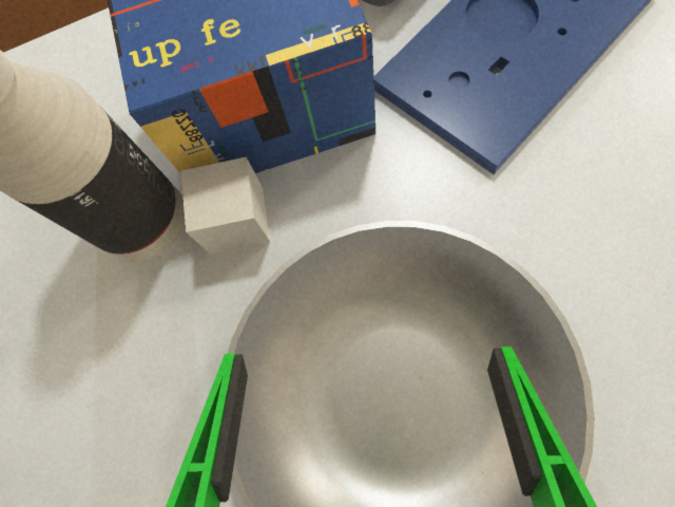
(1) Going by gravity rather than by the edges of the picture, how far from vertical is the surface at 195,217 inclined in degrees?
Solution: 90
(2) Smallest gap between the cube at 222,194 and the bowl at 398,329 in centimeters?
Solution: 2.9
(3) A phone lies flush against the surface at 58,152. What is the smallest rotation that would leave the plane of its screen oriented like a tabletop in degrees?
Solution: 62
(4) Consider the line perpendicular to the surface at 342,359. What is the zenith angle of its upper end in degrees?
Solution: 0
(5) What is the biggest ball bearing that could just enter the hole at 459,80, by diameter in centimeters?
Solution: 1.2
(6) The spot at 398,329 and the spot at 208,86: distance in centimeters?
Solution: 14.7
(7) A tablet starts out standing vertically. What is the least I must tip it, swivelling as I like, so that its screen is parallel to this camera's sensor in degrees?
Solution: 71
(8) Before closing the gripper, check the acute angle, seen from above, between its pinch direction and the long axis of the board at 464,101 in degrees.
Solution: 46
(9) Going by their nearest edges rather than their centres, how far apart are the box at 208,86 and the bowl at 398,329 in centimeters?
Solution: 6.6
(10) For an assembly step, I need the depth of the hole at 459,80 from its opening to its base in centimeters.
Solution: 0.3
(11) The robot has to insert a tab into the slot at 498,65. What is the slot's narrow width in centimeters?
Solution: 0.7
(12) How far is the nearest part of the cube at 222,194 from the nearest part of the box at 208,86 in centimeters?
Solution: 0.5
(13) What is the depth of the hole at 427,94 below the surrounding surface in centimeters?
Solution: 0.5
